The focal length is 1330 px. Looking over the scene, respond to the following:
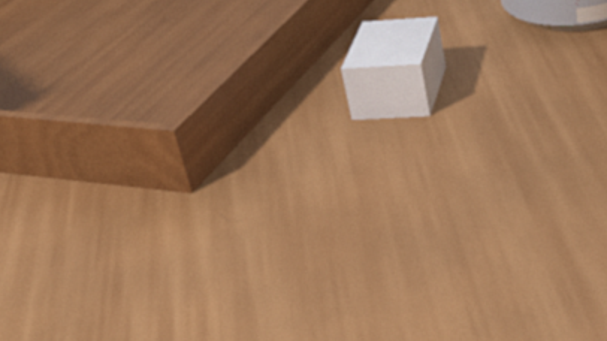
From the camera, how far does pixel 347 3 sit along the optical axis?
0.657 m

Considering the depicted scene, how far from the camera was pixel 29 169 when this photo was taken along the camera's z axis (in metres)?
0.593

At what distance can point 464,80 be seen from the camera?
589mm

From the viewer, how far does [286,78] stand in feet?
2.006

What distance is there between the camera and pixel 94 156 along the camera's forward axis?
568mm

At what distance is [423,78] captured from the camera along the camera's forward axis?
56.0cm

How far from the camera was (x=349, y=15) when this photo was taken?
0.660m

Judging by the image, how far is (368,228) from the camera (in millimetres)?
505
